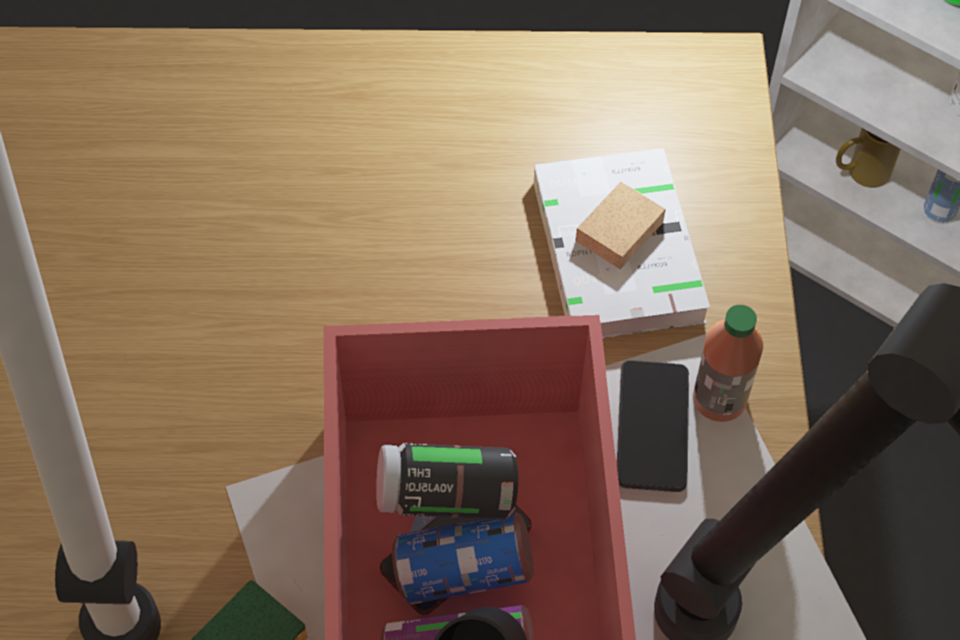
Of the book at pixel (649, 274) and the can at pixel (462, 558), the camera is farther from the book.
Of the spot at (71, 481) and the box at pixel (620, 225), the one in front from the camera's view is the spot at (71, 481).
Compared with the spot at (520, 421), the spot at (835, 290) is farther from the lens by 1.12 m.
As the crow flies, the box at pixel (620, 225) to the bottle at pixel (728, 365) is 0.23 m.
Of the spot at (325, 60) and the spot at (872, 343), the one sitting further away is the spot at (872, 343).
